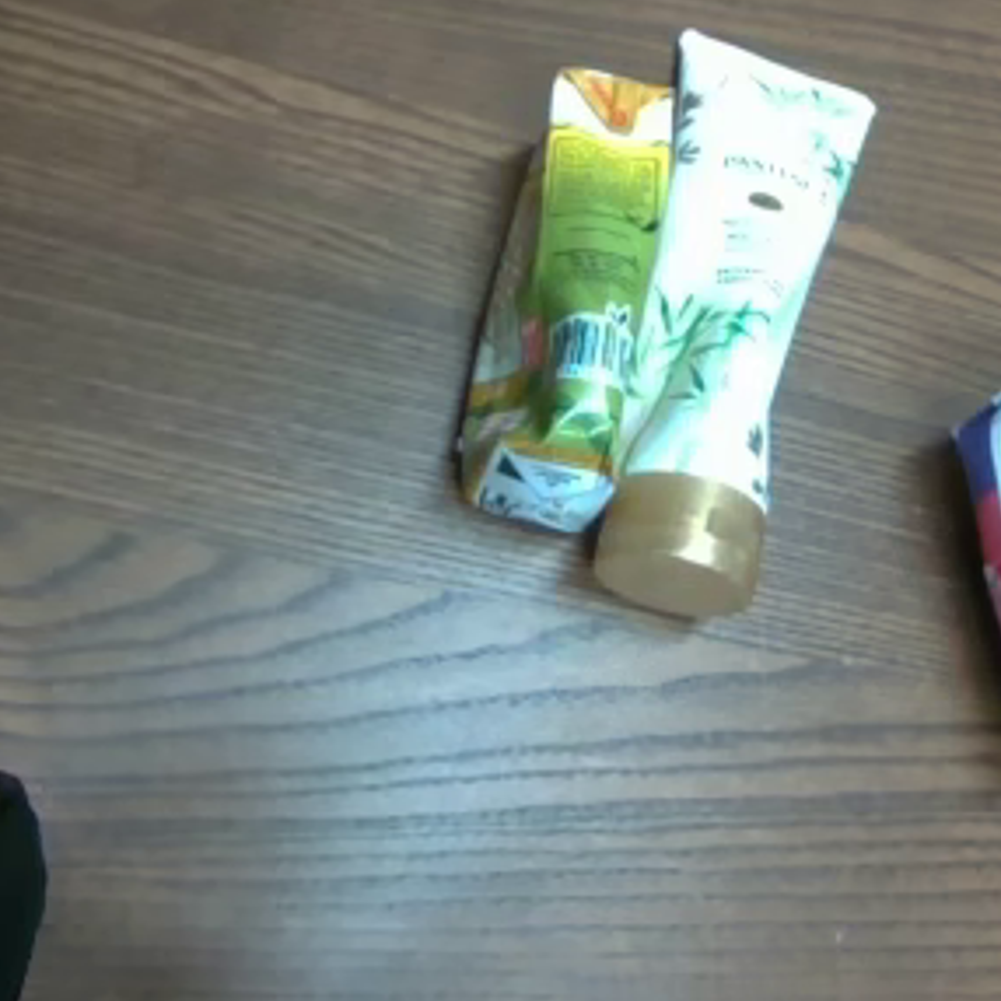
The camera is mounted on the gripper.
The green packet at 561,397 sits 30.5 centimeters from the camera.
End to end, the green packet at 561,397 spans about 13.9 centimeters.
